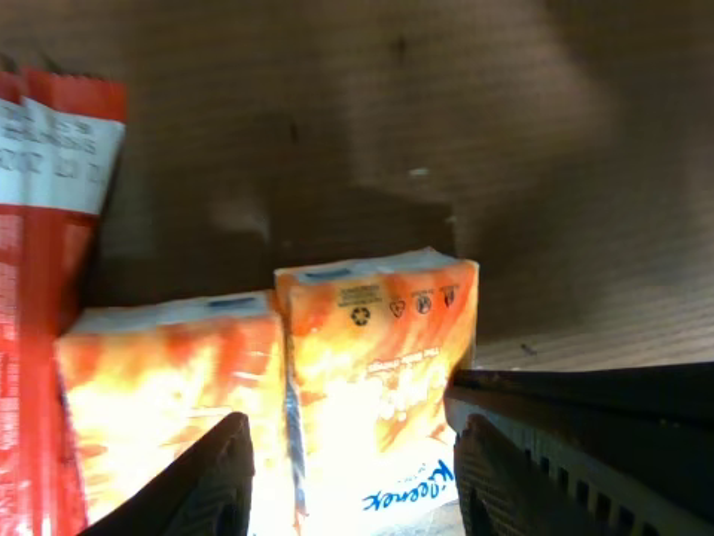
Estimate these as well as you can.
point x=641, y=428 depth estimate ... 9.7 centimeters.
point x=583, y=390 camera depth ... 11.2 centimeters.
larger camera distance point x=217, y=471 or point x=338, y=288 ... Point x=338, y=288.
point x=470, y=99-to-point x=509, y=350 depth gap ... 2.2 centimeters.
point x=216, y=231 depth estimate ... 13.6 centimeters.
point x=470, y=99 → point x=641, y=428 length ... 9.7 centimeters.
